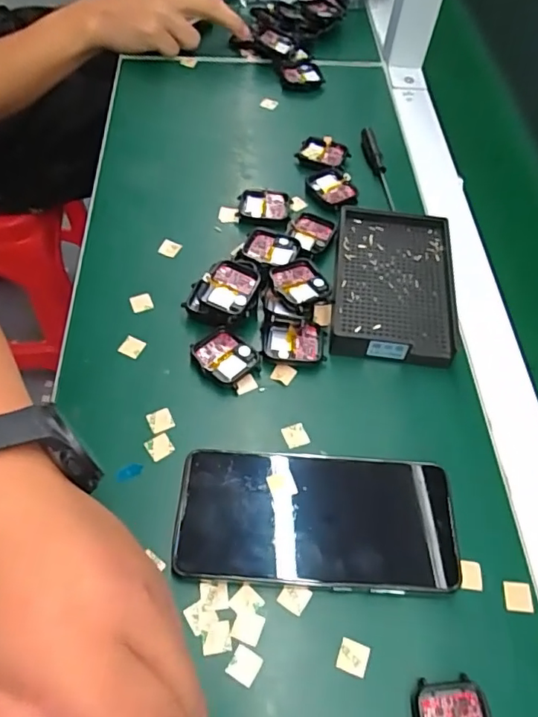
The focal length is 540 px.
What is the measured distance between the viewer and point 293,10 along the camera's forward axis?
2.126 ft

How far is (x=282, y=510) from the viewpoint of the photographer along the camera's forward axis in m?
0.320

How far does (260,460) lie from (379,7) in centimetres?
66.4

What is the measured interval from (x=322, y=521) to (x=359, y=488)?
3.2 centimetres

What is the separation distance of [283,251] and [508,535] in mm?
260

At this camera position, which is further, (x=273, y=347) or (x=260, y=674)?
(x=273, y=347)

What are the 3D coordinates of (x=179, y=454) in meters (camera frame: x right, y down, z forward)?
(-0.058, 0.063, 0.352)

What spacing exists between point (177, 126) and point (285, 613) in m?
0.470

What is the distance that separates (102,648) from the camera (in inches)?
6.67

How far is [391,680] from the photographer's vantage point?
285 mm

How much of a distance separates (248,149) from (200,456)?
0.328 meters

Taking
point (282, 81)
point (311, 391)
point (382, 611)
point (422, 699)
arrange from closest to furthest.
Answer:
point (422, 699) → point (382, 611) → point (311, 391) → point (282, 81)

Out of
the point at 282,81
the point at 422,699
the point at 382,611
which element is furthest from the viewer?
the point at 282,81

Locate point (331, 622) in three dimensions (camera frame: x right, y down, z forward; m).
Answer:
(0.035, 0.148, 0.302)

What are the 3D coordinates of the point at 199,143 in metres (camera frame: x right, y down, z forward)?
(-0.068, -0.211, 0.535)

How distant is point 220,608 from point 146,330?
0.206 meters

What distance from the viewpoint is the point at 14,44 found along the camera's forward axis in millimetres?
588

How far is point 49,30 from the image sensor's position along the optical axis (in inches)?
23.18

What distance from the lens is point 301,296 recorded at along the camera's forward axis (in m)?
0.401

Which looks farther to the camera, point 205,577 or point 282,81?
point 282,81

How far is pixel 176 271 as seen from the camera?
1.463 ft

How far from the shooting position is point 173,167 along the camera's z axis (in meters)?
0.512

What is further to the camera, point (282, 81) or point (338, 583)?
point (282, 81)
